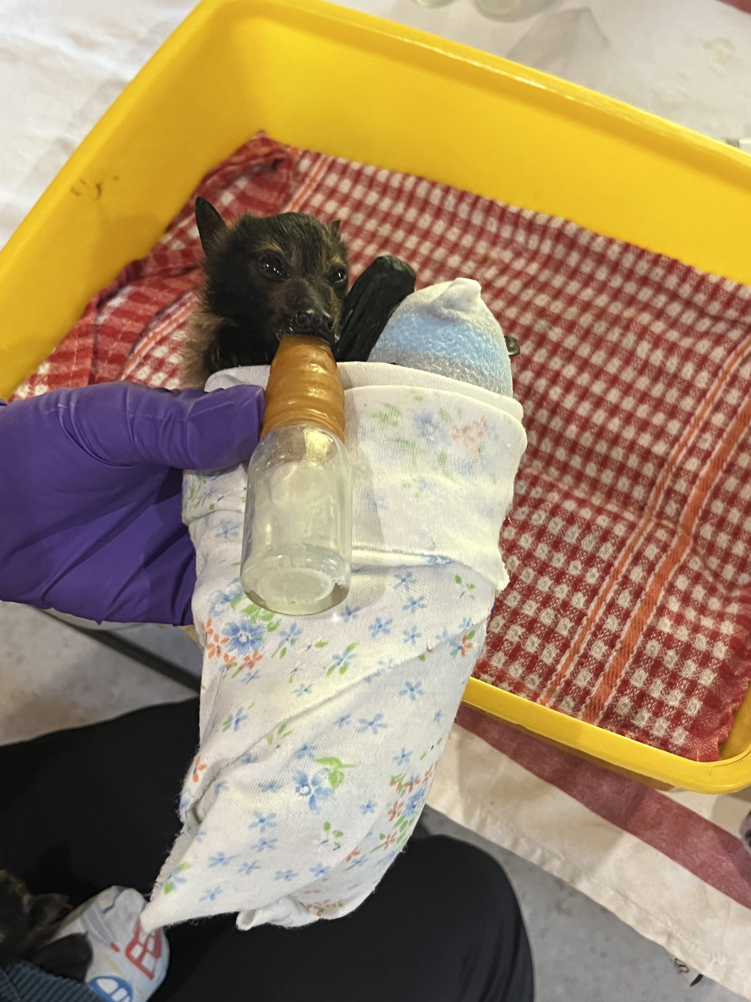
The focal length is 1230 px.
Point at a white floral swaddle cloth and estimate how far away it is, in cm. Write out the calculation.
Position in the image: (356, 660)
Endpoints: (241, 926), (477, 285)
Size in the image = sqrt((477 - 241)**2 + (926 - 285)**2) = 683 px
Actual size ~ 21.6 cm
Distance = focal length * actual size / size in the image = 1230 * 21.6 / 683 = 38.9 cm
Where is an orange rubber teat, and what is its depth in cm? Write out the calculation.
Position in the image: (304, 386)
Endpoints: (296, 334), (309, 422)
Size in the image = sqrt((309 - 296)**2 + (422 - 334)**2) = 89 px
Actual size ~ 2.7 cm
Distance = focal length * actual size / size in the image = 1230 * 2.7 / 89 = 37.3 cm
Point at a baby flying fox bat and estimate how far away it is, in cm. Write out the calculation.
Position in the image: (283, 291)
Endpoints: (201, 297), (414, 285)
Size in the image = sqrt((414 - 201)**2 + (297 - 285)**2) = 213 px
Actual size ~ 7.8 cm
Distance = focal length * actual size / size in the image = 1230 * 7.8 / 213 = 45.0 cm
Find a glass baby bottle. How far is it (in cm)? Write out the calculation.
Position in the image: (298, 487)
Endpoints: (294, 613), (306, 337)
Size in the image = sqrt((306 - 294)**2 + (613 - 337)**2) = 276 px
Actual size ~ 8.0 cm
Distance = focal length * actual size / size in the image = 1230 * 8.0 / 276 = 35.7 cm
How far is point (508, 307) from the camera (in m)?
0.612
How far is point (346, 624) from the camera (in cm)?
38.7
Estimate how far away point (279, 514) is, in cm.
35.1
